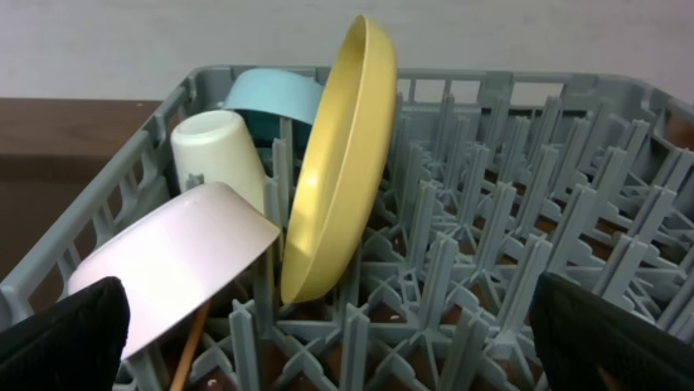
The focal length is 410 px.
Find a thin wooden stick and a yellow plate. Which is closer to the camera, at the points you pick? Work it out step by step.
Thin wooden stick: pixel (183, 367), depth ≈ 23.4 cm
Yellow plate: pixel (326, 237), depth ≈ 18.6 cm
Compare the depths: 18.6 < 23.4
Closer: yellow plate
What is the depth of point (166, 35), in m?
0.58
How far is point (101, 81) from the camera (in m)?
0.61
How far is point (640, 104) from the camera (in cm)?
43.1
